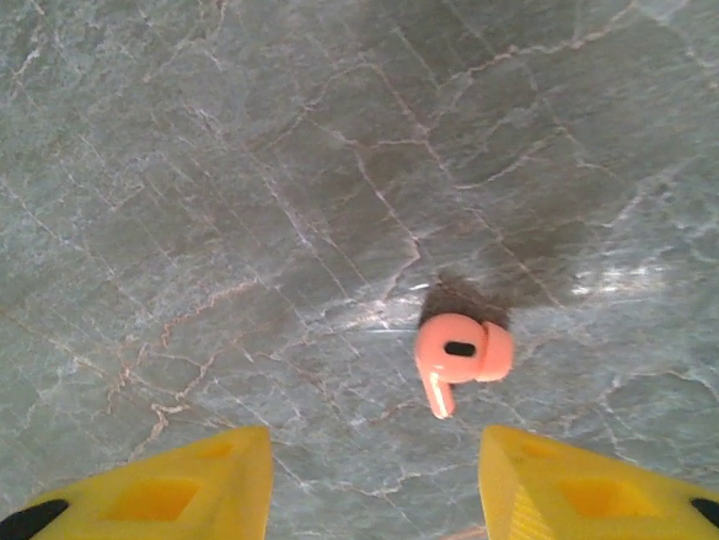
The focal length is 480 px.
> How far is pixel (x=626, y=59) from where the picture was taken (centimetres)? Just the number.
7.9
> How far is pixel (x=224, y=480) from where the picture was taken (centimetres)? Just the number.
7.0
> How far is pixel (x=17, y=65) from where the picture was taken (centimetres)? Just the number.
10.6
> How far is pixel (x=118, y=283) from where the picture was taken (centimetres)? Just the number.
13.3
> How far is pixel (x=715, y=287) from where the picture was taken (centimetres)? Just the number.
9.5
> How far is pixel (x=306, y=354) from where the picture was taken (centimetres)? Just the number.
13.0
> Has pixel (x=150, y=357) got more than 9 centimetres of space between it and the camera?
Yes
